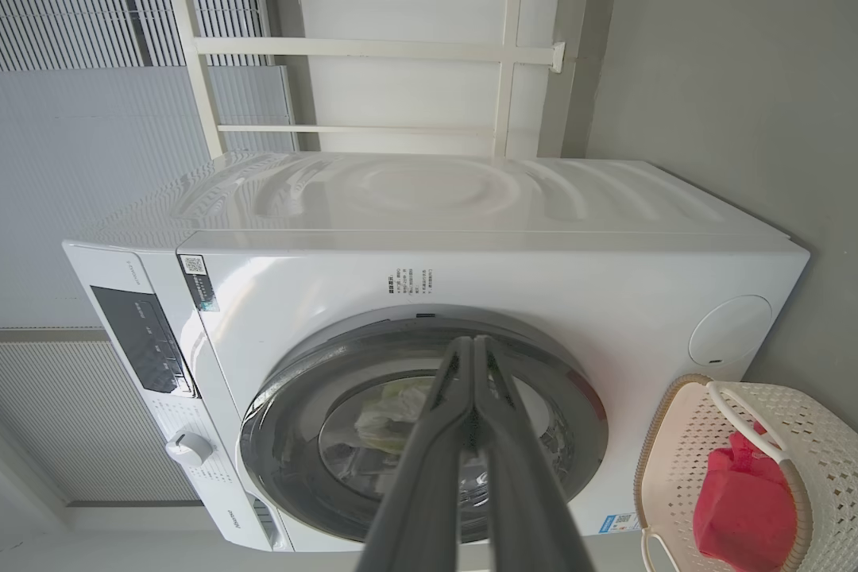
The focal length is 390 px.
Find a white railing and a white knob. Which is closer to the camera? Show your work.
White railing: pixel (509, 54), depth ≈ 94.5 cm
White knob: pixel (187, 447), depth ≈ 48.5 cm
Depths: 48.5 < 94.5
Closer to the camera: white knob
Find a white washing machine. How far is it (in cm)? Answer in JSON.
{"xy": [290, 279], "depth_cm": 37.0}
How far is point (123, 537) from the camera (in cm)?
161.4
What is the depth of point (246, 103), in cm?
98.5
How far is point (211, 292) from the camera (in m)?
0.376
